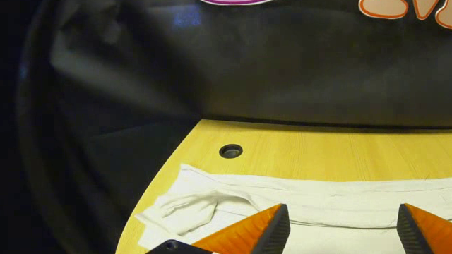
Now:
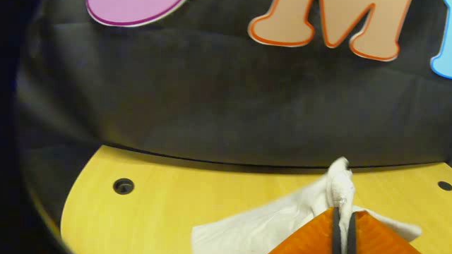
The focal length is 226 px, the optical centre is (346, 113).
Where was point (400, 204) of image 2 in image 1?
out of view
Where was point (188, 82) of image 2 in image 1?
[301, 52]
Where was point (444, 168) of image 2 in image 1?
out of view
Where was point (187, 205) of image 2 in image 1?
[296, 162]
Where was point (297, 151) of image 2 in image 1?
[395, 111]
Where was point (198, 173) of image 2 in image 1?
[303, 135]
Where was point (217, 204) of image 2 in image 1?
[325, 159]
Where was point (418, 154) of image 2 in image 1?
out of view
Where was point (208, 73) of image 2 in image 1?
[321, 44]
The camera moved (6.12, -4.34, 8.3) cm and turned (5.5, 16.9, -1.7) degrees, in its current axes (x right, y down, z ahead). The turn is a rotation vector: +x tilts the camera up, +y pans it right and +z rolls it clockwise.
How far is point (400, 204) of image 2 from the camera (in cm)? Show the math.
Same point in image 1: out of view, so can't triangulate
Depth ~ 47.5 cm
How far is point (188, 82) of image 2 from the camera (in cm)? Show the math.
Same point in image 1: (301, 52)
Lens distortion: too large to triangulate
Depth ~ 31.5 cm
